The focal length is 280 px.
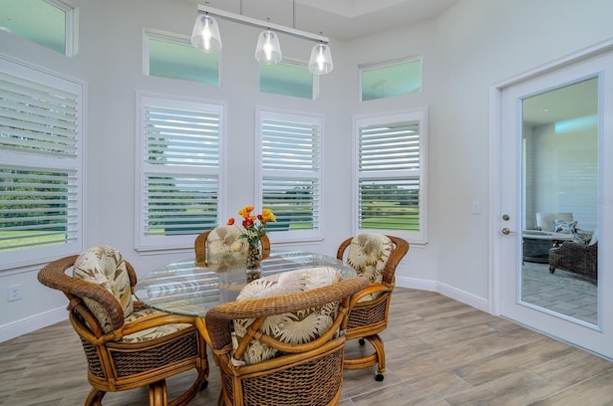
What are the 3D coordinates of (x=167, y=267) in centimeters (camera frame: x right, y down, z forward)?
(-110, 51, 220)

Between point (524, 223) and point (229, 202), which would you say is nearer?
point (524, 223)

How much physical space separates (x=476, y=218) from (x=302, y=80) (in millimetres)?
2966

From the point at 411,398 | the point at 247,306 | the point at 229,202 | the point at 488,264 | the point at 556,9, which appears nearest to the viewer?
the point at 247,306

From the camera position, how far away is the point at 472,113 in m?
3.22

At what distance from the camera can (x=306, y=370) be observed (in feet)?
3.62

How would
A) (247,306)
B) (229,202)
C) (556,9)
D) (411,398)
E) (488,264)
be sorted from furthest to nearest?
(229,202)
(488,264)
(556,9)
(411,398)
(247,306)

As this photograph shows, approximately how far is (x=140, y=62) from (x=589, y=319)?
5045mm

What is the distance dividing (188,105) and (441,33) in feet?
11.0

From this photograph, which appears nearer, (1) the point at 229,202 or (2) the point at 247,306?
(2) the point at 247,306

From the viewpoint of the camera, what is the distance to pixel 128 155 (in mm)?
3163

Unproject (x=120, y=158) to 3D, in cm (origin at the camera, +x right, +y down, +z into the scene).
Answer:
(-211, -50, 313)

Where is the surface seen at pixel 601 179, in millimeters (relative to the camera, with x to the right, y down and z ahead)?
(2342, -186, 2195)

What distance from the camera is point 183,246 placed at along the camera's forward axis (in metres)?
3.39

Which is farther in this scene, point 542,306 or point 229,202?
point 229,202

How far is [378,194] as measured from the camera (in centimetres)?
404

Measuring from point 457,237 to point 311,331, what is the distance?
298cm

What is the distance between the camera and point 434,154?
3.71 m

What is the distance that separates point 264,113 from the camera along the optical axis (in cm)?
374

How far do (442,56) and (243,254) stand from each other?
3513 mm

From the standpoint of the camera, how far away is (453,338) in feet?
8.15

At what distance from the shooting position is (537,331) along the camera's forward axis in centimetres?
262

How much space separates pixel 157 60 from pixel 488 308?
4778 mm
